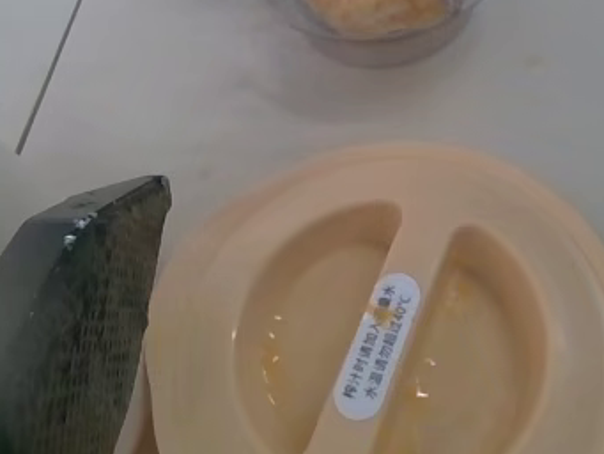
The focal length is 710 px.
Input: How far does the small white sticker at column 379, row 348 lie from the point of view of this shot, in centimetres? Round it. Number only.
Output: 17
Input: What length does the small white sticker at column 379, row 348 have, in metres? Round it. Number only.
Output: 0.04
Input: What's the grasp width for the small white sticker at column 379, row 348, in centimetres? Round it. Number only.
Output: 1
